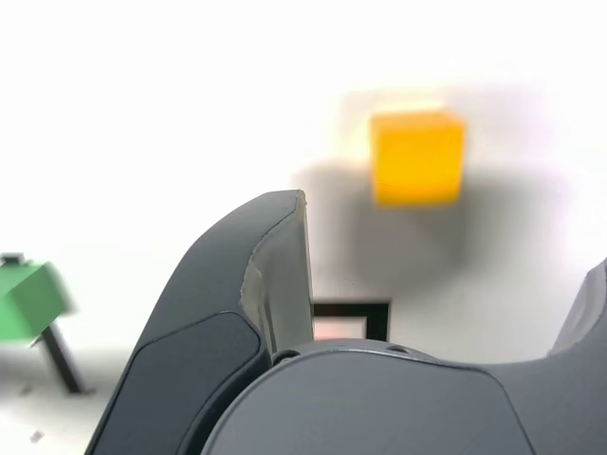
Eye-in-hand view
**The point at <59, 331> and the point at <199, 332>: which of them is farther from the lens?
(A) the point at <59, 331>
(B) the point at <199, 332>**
(A)

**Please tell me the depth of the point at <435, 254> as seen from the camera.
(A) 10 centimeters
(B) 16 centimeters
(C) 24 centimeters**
(C)

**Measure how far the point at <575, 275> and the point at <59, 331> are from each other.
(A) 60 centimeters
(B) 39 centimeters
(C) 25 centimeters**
(B)

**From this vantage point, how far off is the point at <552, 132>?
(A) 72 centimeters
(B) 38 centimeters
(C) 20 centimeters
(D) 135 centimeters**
(C)

